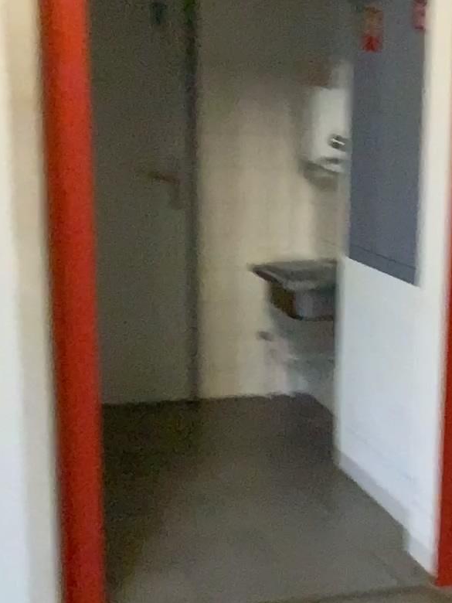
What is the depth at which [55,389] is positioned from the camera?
10.1ft

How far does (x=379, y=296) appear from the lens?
4199 millimetres

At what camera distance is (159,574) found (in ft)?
11.9

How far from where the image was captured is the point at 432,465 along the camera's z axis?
3535 mm

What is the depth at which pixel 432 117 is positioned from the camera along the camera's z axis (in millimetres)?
3554
